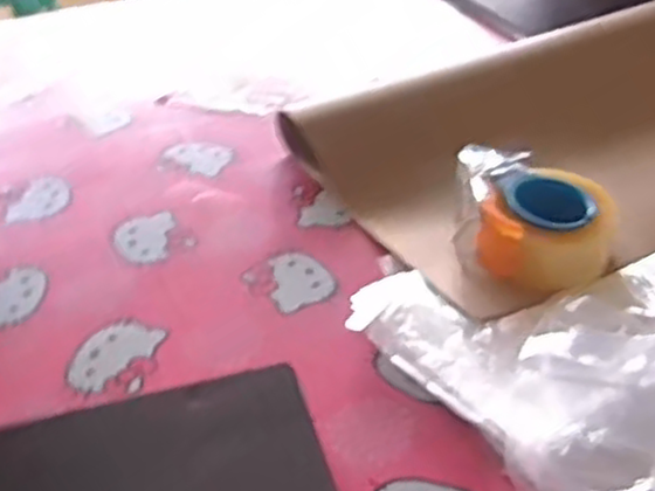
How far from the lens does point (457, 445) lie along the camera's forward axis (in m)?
0.624

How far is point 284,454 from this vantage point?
56.4cm

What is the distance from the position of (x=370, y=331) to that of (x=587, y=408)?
0.183 meters

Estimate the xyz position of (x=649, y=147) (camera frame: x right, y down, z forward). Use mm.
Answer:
(380, -115, 976)

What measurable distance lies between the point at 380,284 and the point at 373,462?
190mm

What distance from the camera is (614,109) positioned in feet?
3.204

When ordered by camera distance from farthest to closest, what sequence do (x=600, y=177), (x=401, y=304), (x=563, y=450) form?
1. (x=600, y=177)
2. (x=401, y=304)
3. (x=563, y=450)

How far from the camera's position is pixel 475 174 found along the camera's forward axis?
0.793m

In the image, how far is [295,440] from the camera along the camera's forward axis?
0.567 m

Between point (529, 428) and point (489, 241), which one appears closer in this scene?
point (529, 428)

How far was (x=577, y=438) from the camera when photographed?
1.886ft

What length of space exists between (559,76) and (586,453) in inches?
21.45

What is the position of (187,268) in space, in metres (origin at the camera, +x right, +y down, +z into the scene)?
(-0.131, 0.021, 0.793)

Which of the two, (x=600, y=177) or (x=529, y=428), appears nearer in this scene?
(x=529, y=428)

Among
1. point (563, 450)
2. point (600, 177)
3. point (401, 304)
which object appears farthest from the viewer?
point (600, 177)

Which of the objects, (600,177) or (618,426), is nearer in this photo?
(618,426)

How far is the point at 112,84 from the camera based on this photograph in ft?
3.562

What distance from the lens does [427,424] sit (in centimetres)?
63.8

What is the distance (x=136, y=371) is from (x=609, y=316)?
1.259 ft

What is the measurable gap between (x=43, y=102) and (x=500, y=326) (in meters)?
0.687

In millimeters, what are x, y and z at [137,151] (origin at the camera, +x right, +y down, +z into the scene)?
(-216, -107, 967)

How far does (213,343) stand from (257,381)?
133 millimetres

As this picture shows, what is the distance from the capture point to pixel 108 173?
933 millimetres
